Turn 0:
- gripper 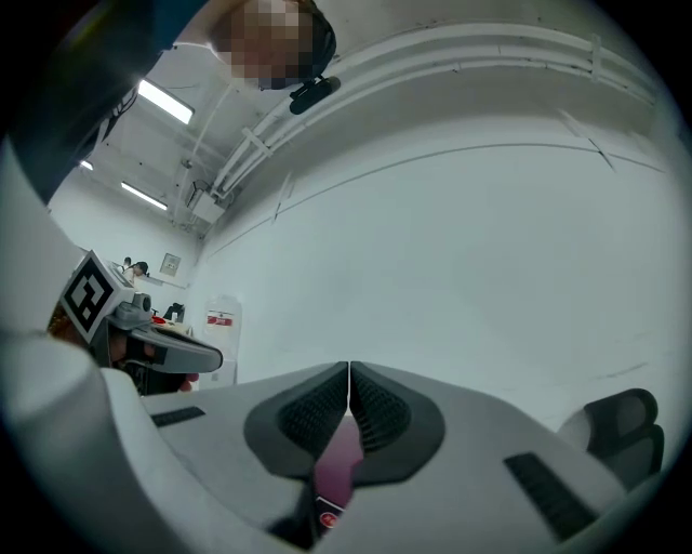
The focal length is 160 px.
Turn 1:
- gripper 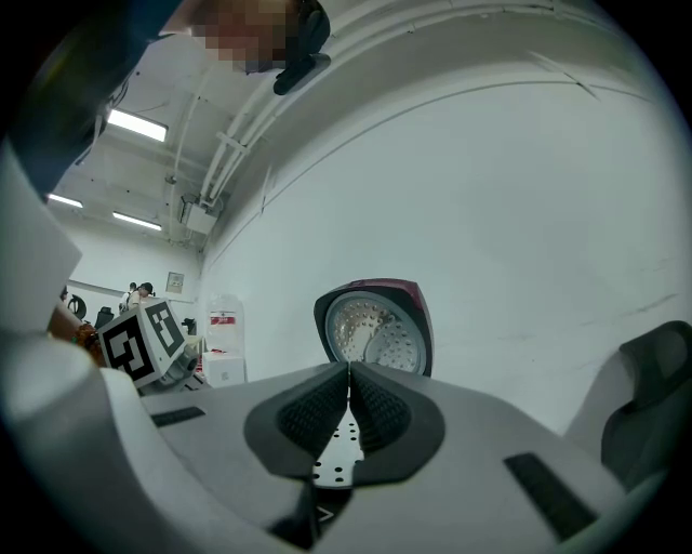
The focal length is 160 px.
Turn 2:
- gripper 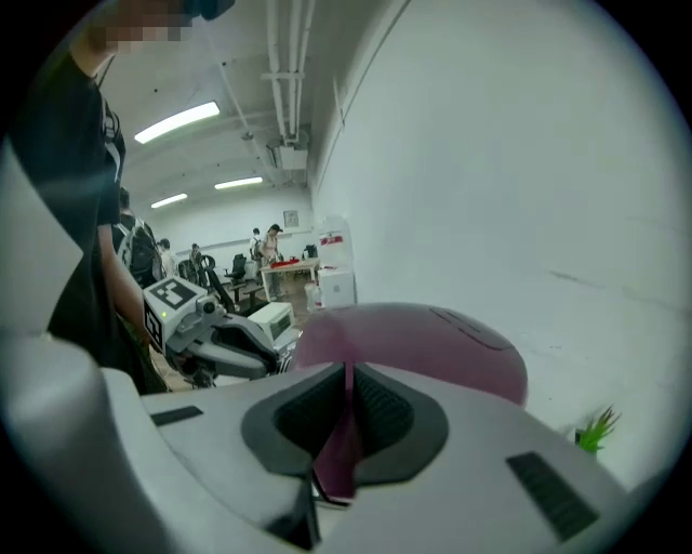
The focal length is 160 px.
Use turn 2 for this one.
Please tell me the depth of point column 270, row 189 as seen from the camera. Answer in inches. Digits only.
179.6
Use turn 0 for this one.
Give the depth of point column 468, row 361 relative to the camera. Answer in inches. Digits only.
16.1
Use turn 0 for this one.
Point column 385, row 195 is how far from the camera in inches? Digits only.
31.3
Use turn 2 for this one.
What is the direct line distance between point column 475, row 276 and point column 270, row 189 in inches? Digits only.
229.7
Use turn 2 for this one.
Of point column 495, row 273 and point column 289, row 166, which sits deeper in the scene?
point column 289, row 166
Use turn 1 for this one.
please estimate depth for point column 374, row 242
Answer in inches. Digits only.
23.2
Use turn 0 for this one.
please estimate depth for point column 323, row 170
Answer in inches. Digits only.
50.6
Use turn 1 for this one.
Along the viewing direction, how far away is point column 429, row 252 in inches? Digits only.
18.4
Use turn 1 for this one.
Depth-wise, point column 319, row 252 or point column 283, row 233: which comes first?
point column 319, row 252
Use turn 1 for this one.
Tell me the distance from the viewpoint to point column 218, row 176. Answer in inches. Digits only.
58.5
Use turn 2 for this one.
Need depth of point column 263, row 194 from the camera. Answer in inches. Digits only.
178.5
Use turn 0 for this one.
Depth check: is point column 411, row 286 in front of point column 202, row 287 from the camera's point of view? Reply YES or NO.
YES.
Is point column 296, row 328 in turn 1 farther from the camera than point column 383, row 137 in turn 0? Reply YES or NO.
NO.
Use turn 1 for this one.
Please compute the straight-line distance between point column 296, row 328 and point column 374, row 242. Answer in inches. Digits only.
21.3
